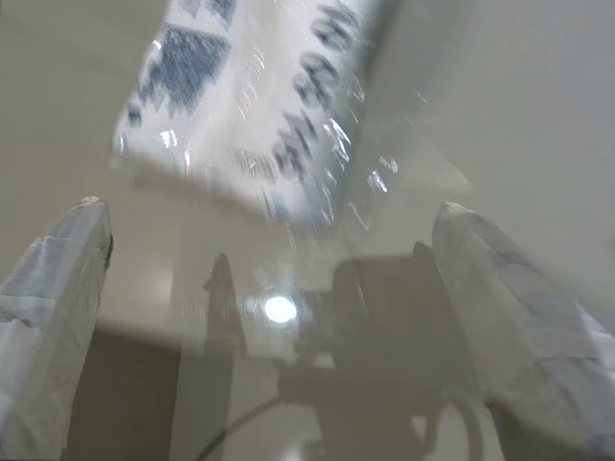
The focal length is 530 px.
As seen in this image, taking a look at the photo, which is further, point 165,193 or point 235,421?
point 235,421

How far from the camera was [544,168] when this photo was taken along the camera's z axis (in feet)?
0.716

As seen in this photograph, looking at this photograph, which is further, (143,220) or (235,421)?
(235,421)

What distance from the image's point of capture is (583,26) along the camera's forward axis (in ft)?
0.714

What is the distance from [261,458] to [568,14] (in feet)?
1.265

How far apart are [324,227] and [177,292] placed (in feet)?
0.301

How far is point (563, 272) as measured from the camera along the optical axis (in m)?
0.212

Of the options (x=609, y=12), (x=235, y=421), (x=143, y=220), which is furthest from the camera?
(x=235, y=421)

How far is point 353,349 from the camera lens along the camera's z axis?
0.787ft

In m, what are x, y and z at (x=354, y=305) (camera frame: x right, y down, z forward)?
(0.020, 0.035, 0.243)

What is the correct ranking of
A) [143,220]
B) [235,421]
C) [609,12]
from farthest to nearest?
[235,421] > [143,220] > [609,12]

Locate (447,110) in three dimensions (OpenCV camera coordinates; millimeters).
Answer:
(58, -51, 235)

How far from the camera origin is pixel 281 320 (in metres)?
0.257

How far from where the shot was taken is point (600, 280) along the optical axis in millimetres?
207

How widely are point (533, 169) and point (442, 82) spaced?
0.173 ft

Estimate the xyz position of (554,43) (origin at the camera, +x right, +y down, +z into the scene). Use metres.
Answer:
(0.094, -0.072, 0.221)

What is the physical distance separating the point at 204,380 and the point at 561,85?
0.377m

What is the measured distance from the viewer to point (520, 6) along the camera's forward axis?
0.747 ft

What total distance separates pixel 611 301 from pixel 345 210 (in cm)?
10.8

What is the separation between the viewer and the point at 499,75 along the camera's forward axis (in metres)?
0.228

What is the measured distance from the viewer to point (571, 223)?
0.213m

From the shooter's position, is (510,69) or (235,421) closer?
(510,69)

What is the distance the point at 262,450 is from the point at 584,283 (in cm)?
32.4
